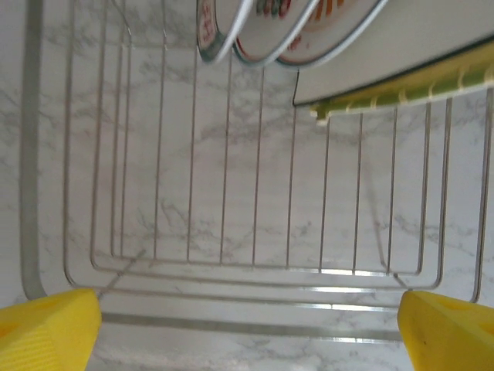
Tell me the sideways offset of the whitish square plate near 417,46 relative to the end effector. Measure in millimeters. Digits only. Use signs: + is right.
+91
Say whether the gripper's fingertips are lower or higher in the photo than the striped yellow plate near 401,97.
lower
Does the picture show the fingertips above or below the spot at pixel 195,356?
above
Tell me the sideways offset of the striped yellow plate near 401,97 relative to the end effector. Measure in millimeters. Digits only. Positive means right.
+100
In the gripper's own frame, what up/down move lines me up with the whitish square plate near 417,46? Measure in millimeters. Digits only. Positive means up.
+73
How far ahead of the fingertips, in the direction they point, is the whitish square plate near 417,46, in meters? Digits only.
0.112
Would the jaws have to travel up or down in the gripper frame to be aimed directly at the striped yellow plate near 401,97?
up
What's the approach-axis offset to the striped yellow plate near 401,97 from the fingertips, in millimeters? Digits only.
138
